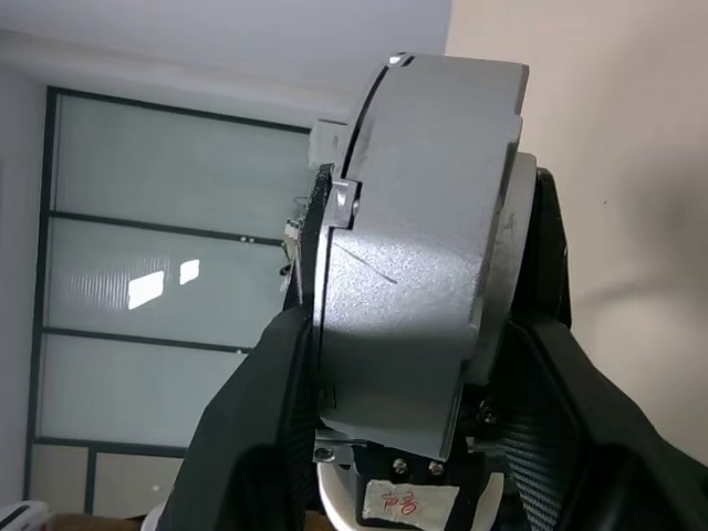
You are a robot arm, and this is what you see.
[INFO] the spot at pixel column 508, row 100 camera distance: 75 millimetres.
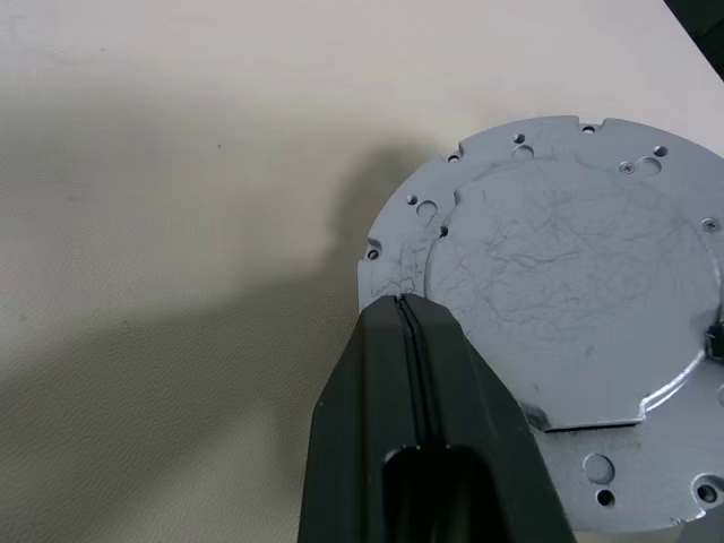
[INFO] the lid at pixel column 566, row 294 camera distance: 98 millimetres.
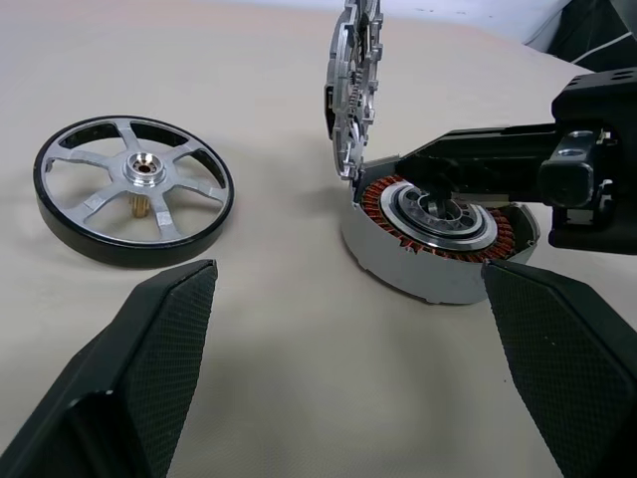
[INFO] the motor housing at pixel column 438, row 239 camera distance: 177 millimetres.
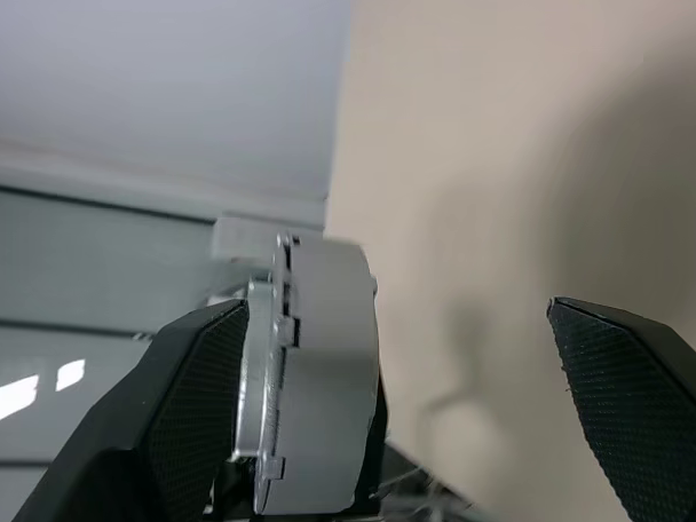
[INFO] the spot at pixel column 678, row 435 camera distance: 64 millimetres.
